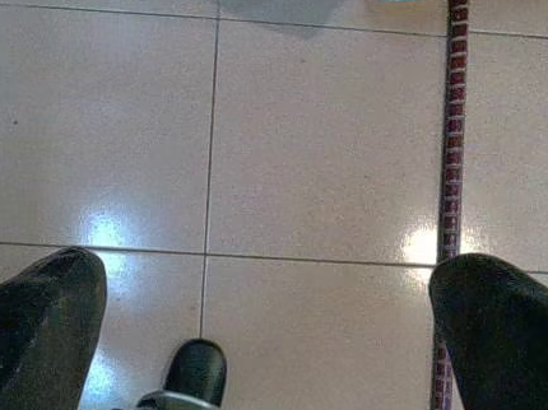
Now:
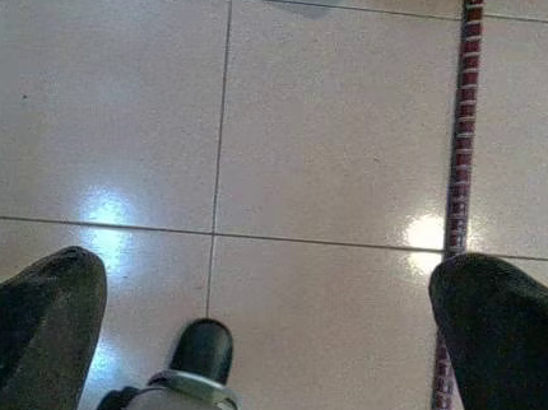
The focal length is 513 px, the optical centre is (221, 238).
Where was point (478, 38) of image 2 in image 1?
[464, 54]
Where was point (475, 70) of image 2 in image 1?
[463, 85]
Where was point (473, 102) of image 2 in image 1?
[461, 117]
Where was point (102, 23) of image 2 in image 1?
[91, 48]
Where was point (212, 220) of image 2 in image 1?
[204, 241]
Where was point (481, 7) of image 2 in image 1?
[465, 23]
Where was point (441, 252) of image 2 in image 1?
[435, 267]
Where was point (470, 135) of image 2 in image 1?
[460, 150]
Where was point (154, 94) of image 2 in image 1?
[144, 117]
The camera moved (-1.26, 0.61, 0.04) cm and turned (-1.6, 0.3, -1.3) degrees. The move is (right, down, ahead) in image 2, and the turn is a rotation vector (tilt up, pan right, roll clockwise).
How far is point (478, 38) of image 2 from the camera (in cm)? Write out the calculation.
Same point in image 1: (464, 54)
Lens distortion: small
Without the rotation = (464, 54) rotated by (1.6, -0.3, 1.3) degrees = (468, 44)
Parallax in x = 468 − 478 = -10 px
Pixels from centre = 468 − 221 = 247 px
Depth = (focal length × move right − pixels from centre × move ahead) / parallax = (513 × (-1.26) − 247 × 0.04) / (-10) = (-646.38 − 9.88) / (-10) = -656.26 / (-10) = 65.6 cm
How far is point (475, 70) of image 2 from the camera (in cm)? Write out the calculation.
Same point in image 1: (463, 85)
Lens distortion: small
Without the rotation = (463, 85) rotated by (1.6, -0.3, 1.3) degrees = (465, 75)
Parallax in x = 465 − 475 = -10 px
Pixels from centre = 465 − 221 = 244 px
Depth = (focal length × move right − pixels from centre × move ahead) / parallax = (513 × (-1.26) − 244 × 0.04) / (-10) = (-646.38 − 9.76) / (-10) = -656.14 / (-10) = 65.6 cm
